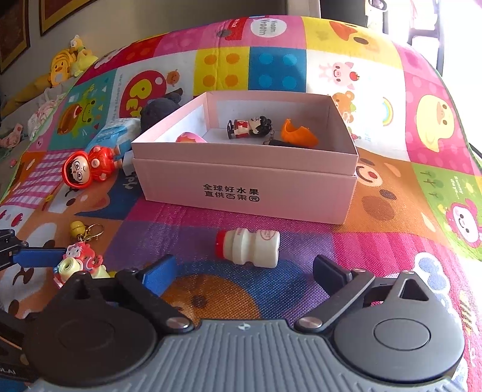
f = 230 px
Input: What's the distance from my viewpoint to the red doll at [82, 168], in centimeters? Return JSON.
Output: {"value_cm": 23.5}
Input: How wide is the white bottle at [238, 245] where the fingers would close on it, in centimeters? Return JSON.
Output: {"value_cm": 2.2}
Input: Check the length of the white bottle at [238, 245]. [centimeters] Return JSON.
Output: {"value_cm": 4.4}
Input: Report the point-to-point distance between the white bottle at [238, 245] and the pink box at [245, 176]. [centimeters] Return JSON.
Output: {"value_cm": 5.7}
